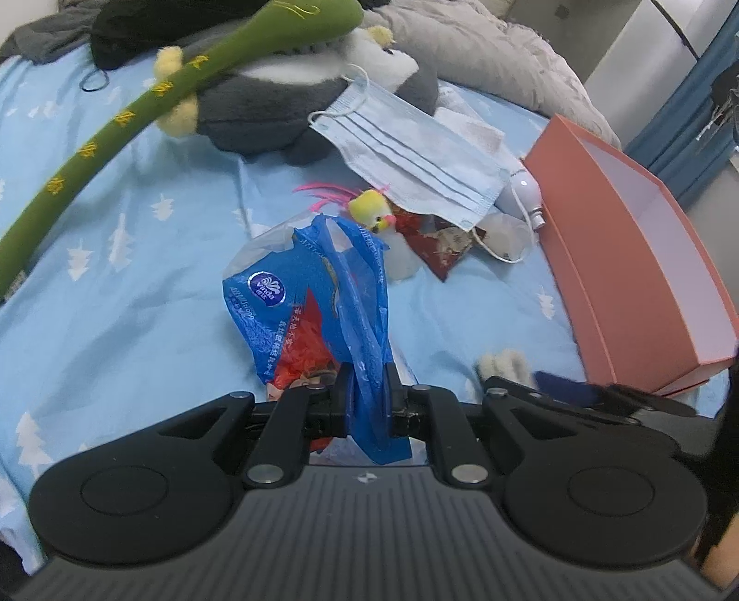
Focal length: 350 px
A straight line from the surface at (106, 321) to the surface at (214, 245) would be 101 millimeters long.
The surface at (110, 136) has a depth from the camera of 186 millimeters.
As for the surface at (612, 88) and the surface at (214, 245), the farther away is the surface at (612, 88).
